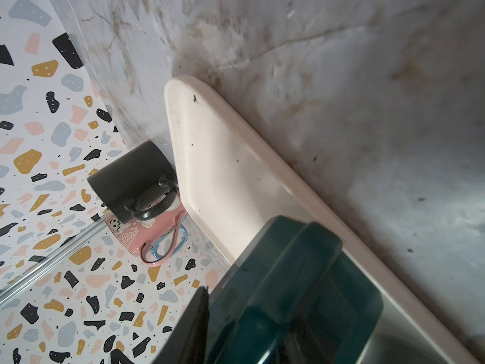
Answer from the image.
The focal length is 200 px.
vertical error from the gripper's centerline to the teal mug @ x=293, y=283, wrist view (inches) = up: 1
